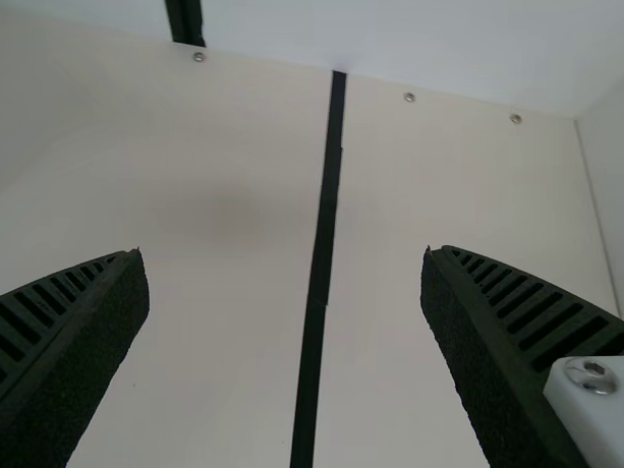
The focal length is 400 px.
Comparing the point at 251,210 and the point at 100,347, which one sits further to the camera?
the point at 251,210

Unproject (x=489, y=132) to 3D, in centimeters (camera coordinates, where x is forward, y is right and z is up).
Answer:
(48.3, 21.5, 12.3)

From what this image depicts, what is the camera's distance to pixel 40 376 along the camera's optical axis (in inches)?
2.64

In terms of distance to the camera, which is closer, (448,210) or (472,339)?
(472,339)

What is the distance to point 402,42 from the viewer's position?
1.464 feet

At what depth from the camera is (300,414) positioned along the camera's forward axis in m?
0.325

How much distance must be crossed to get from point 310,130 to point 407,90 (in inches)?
5.66

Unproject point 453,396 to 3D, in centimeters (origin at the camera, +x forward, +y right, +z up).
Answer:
(34.8, 12.4, -14.2)

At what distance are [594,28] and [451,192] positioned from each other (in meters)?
0.220

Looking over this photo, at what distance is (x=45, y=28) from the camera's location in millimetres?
454

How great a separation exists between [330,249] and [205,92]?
23.0 cm

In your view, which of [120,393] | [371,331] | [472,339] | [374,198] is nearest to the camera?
[472,339]

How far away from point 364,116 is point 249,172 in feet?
0.508

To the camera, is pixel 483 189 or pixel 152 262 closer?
pixel 152 262

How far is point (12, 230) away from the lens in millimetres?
354

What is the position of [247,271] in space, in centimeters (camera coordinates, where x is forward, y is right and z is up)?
(36.8, -5.9, -3.4)

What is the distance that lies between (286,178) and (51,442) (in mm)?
359

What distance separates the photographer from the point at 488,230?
424 mm

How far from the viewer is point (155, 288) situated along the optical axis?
0.350m

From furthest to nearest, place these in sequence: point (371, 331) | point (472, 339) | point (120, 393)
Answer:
point (371, 331), point (120, 393), point (472, 339)

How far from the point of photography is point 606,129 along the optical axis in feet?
1.515

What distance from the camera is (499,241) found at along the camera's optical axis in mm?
421

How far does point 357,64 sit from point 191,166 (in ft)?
0.771
